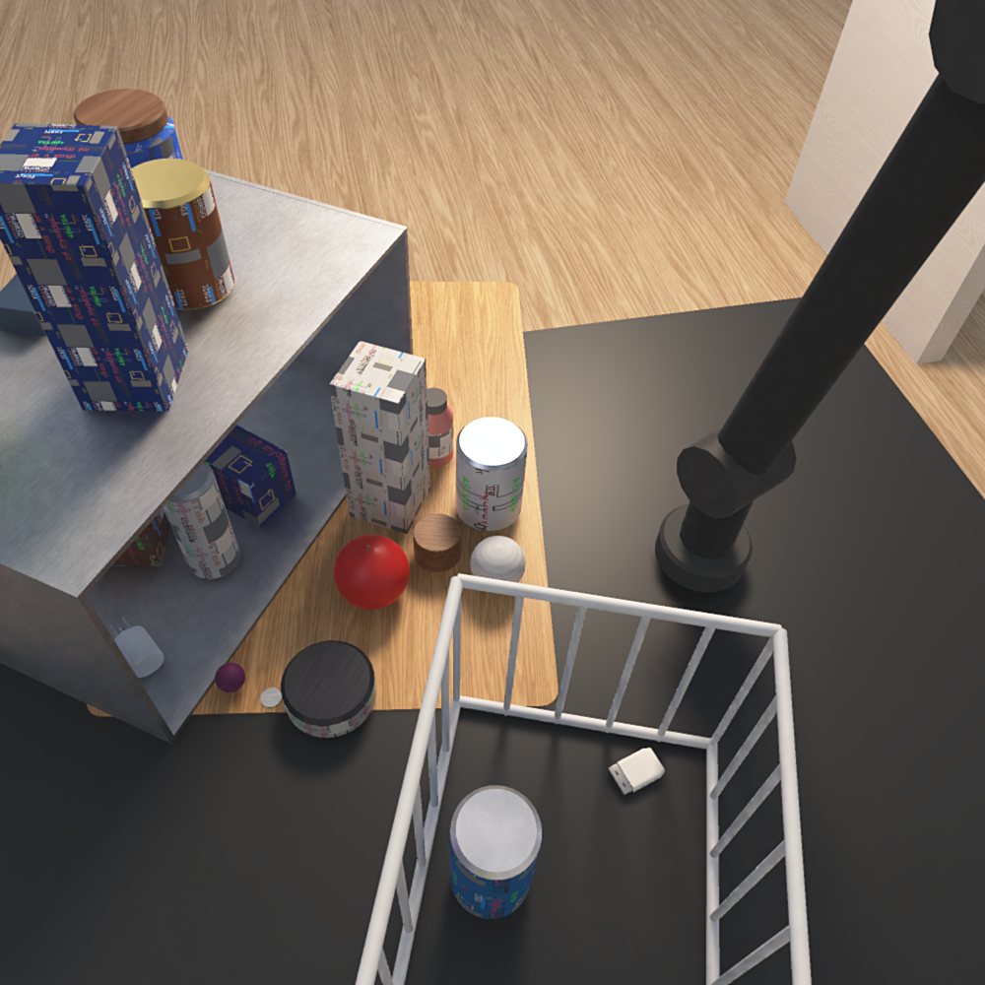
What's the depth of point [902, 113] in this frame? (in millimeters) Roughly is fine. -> 2338 millimetres
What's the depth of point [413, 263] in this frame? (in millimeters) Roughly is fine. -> 2668 millimetres
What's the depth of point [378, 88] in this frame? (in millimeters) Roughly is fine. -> 3418 millimetres
